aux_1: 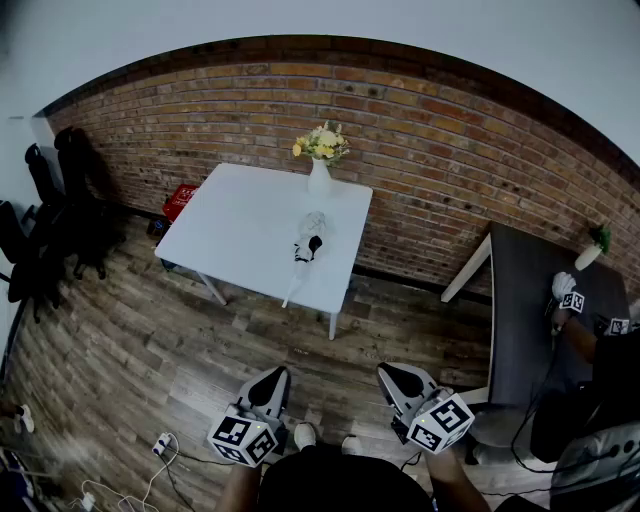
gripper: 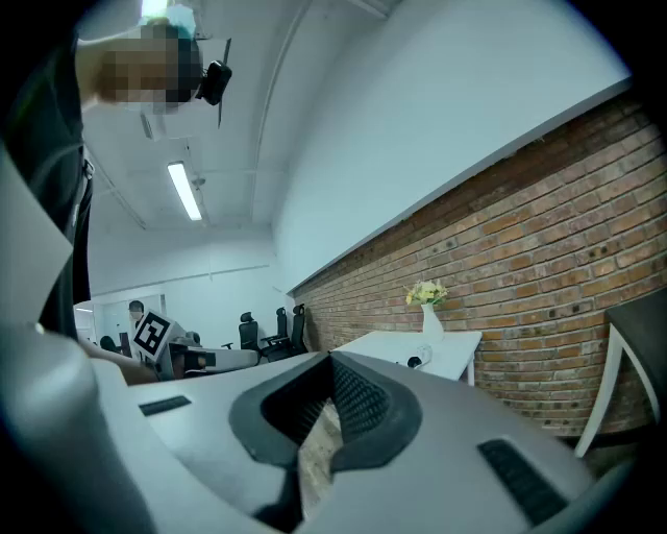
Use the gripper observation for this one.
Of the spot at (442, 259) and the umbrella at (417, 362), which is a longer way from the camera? The spot at (442, 259), by depth.
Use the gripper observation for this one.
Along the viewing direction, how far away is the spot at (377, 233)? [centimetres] About 95.7 cm.
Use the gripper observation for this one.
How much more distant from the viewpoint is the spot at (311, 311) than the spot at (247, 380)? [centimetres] Roughly 227.0 cm farther from the camera.
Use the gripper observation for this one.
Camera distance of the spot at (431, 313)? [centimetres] 67.7 cm.
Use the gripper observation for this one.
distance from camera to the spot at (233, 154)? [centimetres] 158.8 cm, roughly.
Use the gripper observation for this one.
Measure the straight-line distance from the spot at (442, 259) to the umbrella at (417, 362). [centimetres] Close to 51.7 cm.
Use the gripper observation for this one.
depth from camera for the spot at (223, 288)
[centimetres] Around 261.6 cm.
